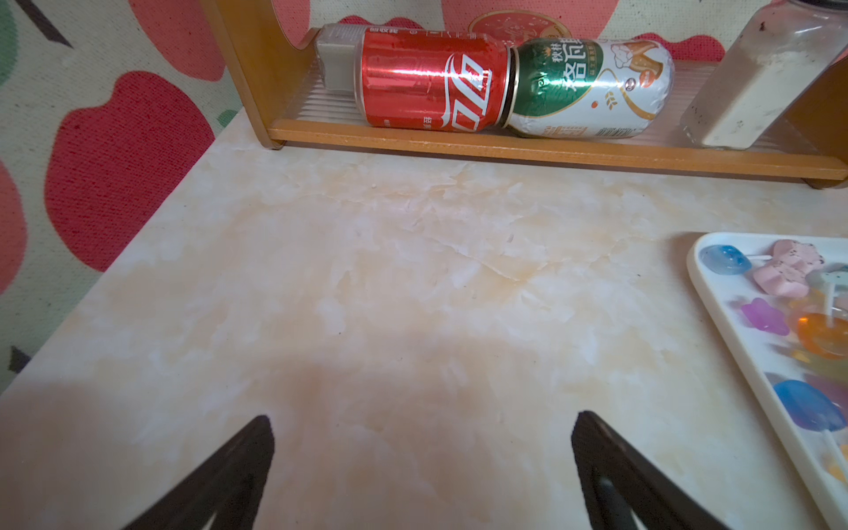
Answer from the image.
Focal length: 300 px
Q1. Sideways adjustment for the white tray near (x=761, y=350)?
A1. Right 19.4cm

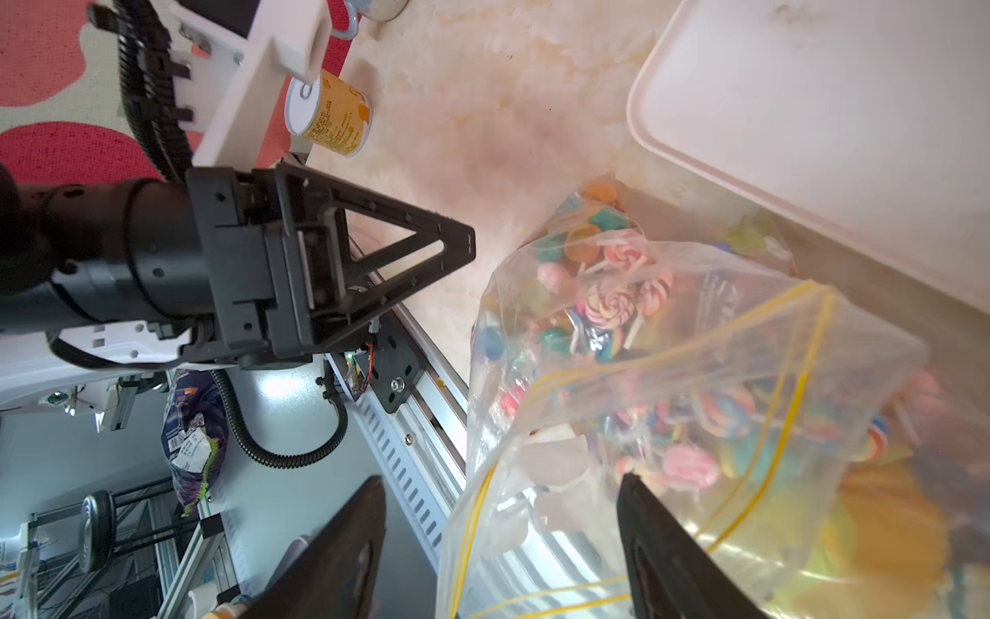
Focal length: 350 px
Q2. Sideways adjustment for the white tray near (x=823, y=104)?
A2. Right 17.2cm

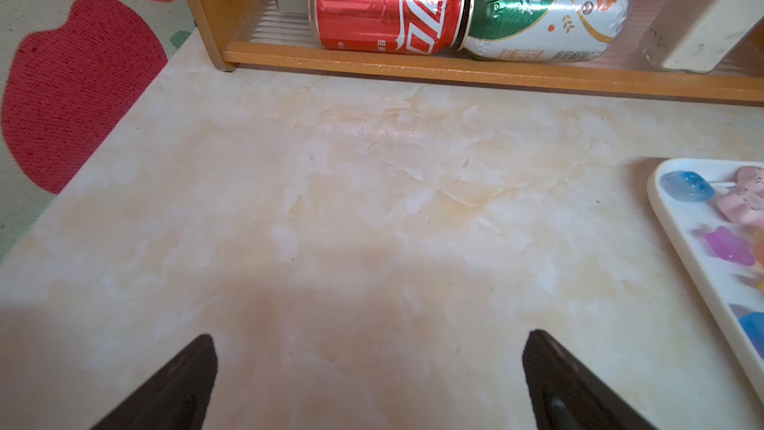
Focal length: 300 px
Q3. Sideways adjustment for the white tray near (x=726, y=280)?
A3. Right 19.7cm

